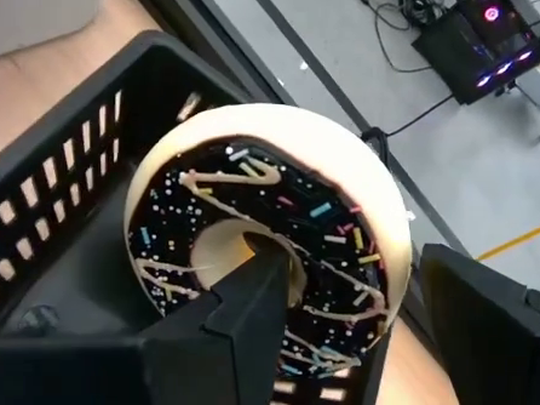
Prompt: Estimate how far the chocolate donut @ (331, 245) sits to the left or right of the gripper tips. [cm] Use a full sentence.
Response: Lining my fingers up with the chocolate donut @ (331, 245) takes a sideways move of 0.7 centimetres left.

